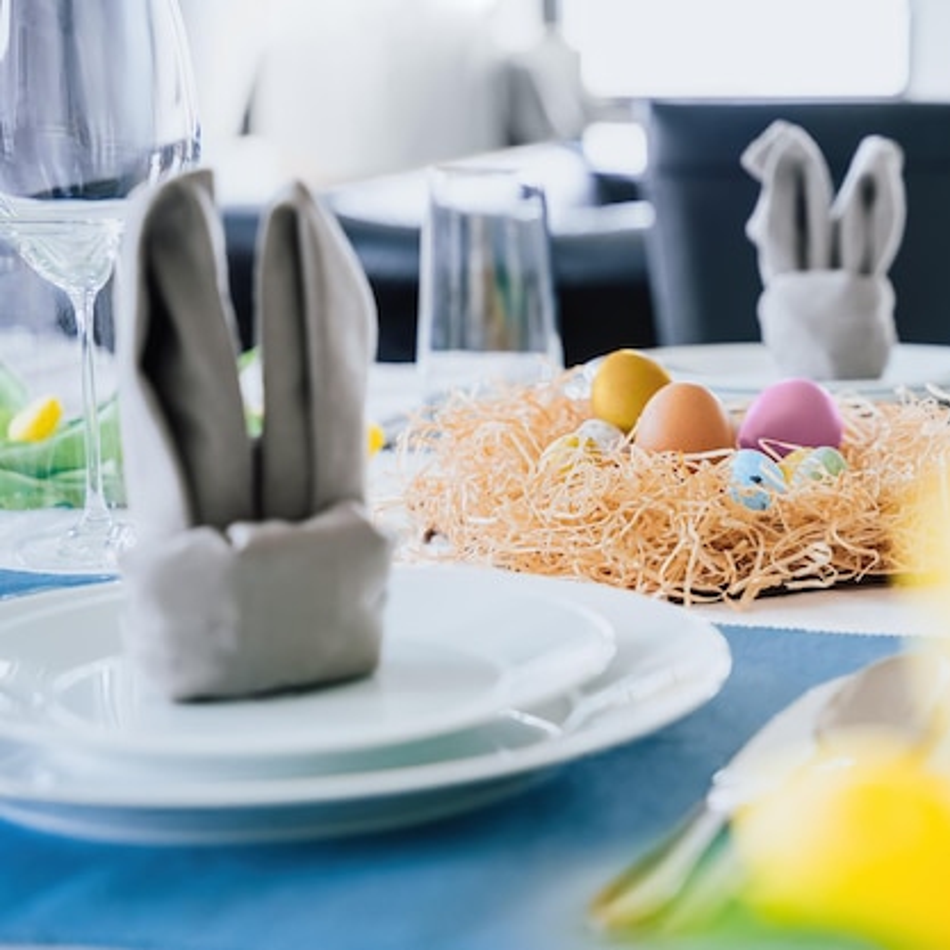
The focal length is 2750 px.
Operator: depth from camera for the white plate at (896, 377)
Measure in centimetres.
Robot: about 163.6 centimetres
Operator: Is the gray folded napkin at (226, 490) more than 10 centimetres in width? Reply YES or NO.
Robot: NO
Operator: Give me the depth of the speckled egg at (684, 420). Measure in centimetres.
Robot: about 134.7 centimetres
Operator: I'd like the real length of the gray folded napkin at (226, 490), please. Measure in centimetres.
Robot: about 18.5 centimetres
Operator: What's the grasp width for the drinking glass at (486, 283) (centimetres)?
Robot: about 7.8 centimetres
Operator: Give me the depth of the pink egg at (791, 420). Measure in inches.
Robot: about 54.1 inches
